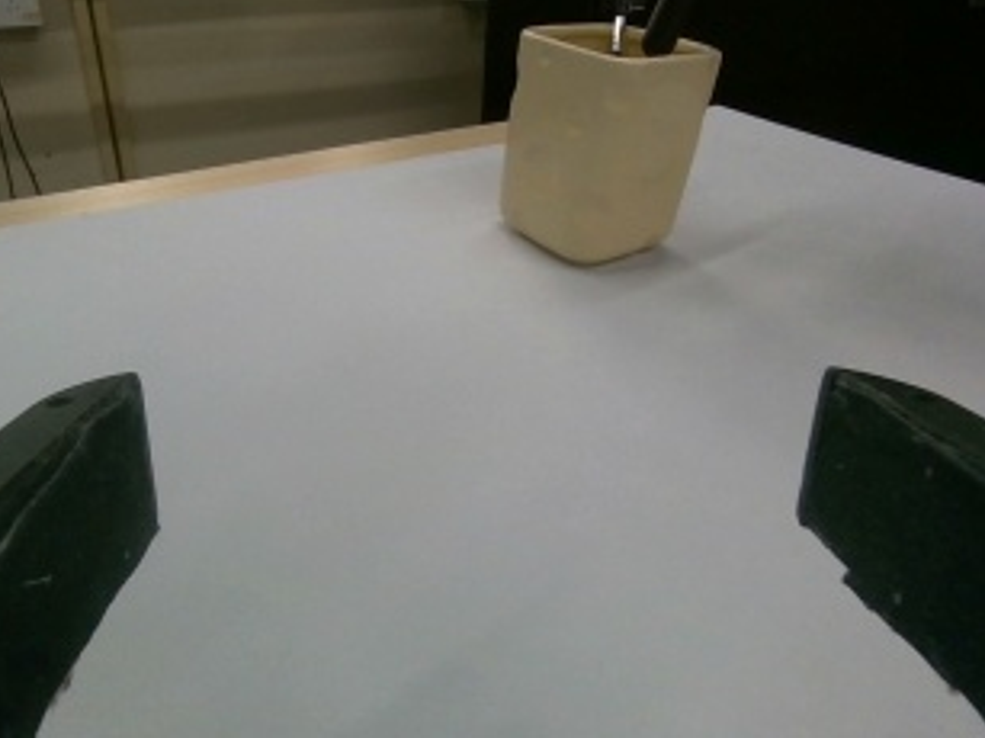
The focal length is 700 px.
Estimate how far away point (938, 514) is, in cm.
7.1
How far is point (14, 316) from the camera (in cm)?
31.2
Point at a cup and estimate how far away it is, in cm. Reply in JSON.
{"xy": [601, 120], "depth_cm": 33.0}
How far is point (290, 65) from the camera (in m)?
1.584
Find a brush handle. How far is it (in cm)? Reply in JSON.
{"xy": [672, 11], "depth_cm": 34.1}
